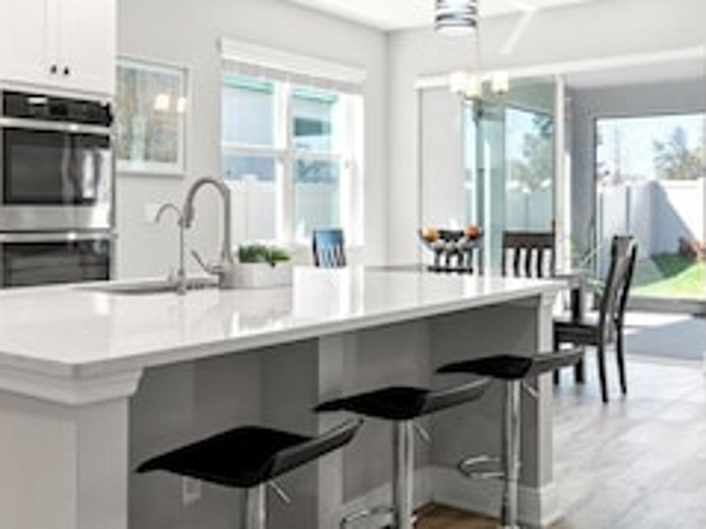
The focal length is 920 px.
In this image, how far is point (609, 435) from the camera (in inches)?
187

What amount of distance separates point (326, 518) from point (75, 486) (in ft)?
4.05

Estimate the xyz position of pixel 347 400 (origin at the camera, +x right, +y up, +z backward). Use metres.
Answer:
(-0.02, -0.38, -2.53)

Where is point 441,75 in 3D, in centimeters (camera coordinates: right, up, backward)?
(74, 162, -802)

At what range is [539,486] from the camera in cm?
345

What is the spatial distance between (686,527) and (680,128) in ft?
22.3

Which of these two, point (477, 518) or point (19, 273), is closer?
point (477, 518)

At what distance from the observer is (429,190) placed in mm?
8180

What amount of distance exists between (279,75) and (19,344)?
5.51 meters

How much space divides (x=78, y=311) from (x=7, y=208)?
238cm

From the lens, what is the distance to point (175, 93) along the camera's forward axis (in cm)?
607

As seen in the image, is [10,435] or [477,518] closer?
[10,435]

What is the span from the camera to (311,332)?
2.10 m

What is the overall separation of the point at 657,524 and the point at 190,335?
231cm

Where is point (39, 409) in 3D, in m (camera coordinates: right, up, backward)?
(-0.58, -0.27, -1.65)

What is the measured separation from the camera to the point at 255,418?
2.72m

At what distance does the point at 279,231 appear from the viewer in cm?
708

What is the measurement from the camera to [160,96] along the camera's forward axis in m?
5.98

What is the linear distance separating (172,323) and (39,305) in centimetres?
53

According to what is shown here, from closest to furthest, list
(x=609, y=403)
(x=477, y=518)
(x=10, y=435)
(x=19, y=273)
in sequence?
(x=10, y=435) → (x=477, y=518) → (x=19, y=273) → (x=609, y=403)

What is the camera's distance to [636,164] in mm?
9719

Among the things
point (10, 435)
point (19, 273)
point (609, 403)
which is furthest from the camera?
point (609, 403)
